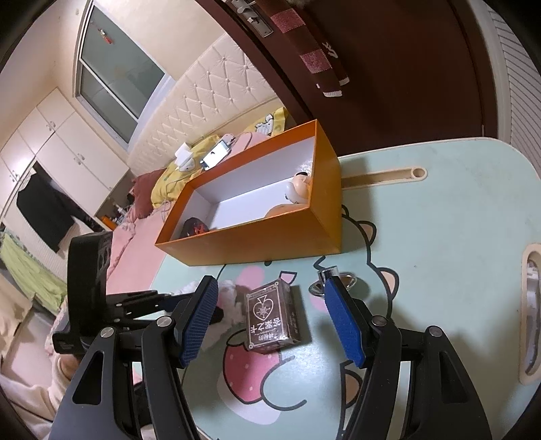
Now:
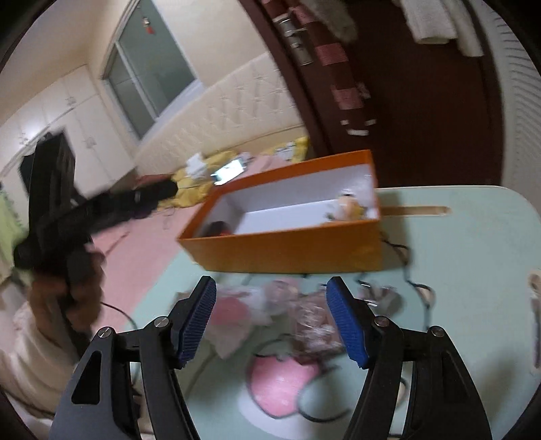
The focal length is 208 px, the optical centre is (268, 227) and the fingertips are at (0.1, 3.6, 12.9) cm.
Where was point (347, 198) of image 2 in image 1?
[299, 176]
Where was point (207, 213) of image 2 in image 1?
[181, 212]
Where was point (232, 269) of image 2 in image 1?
[208, 265]
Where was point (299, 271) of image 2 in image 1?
[263, 259]
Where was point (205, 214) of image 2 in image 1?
[180, 213]
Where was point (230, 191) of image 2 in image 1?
[200, 185]
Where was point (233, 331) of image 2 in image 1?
[215, 326]
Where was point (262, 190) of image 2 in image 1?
[226, 180]
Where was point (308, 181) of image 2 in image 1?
[269, 162]
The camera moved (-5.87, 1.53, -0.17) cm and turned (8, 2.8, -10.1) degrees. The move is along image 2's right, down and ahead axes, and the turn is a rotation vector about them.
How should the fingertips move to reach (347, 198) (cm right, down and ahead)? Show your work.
Match in image 1: (299, 176)
Lens distortion: too large to triangulate
Estimated depth: about 21.4 cm
Right of the camera: about 8.7 cm
Down from the camera: about -3.3 cm
From the fingertips = (right, down, depth) - fingertips = (8.7, -3.3, 21.4) - (0.1, 3.6, 12.9) = (8.6, -6.9, 8.5) cm
Would the fingertips close on that exact spot? no
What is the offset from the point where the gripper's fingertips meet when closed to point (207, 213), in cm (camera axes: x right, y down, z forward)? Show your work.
Match in image 1: (181, 212)
Lens distortion: too large to triangulate
Estimated depth: about 30.4 cm
Right of the camera: about -9.3 cm
Down from the camera: about -2.2 cm
From the fingertips = (right, down, depth) - fingertips = (-9.3, -2.2, 30.4) - (0.1, 3.6, 12.9) = (-9.4, -5.8, 17.5) cm
Would the fingertips close on that exact spot? no
